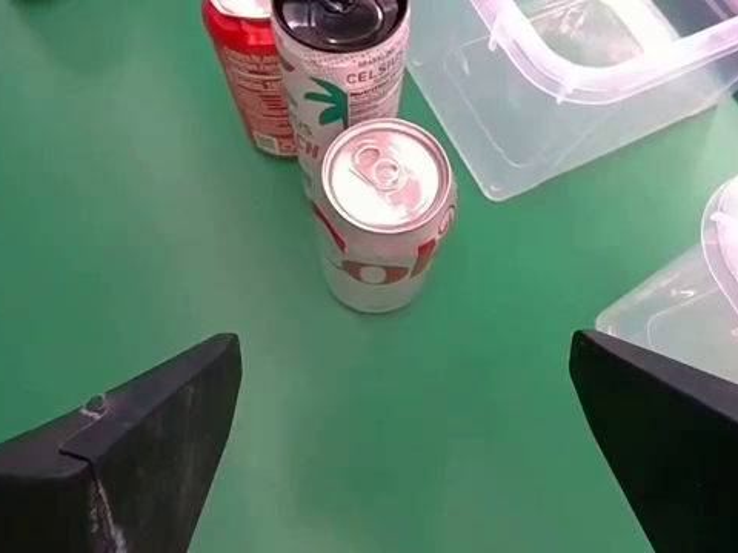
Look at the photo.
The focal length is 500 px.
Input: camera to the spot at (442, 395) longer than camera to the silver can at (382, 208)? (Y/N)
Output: Y
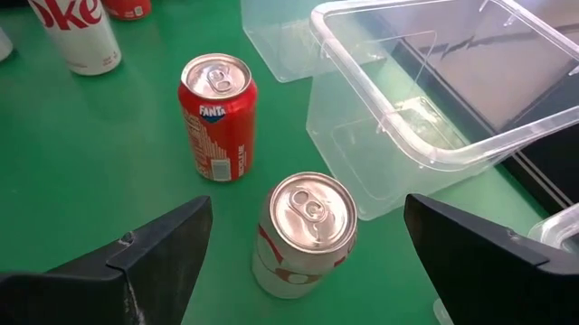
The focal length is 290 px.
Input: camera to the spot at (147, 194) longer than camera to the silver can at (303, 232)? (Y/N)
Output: Y
